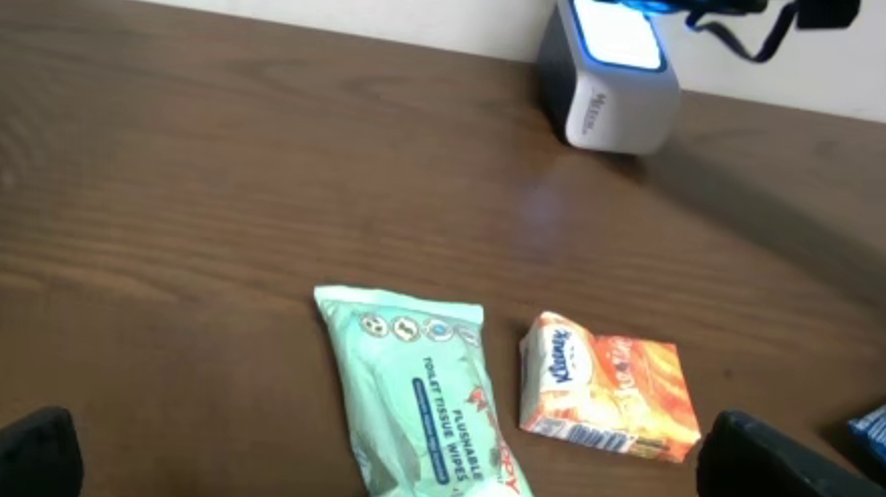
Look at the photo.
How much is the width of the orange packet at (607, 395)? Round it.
About 2 inches

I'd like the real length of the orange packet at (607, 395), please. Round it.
About 3 inches

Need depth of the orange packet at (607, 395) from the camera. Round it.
About 11 inches

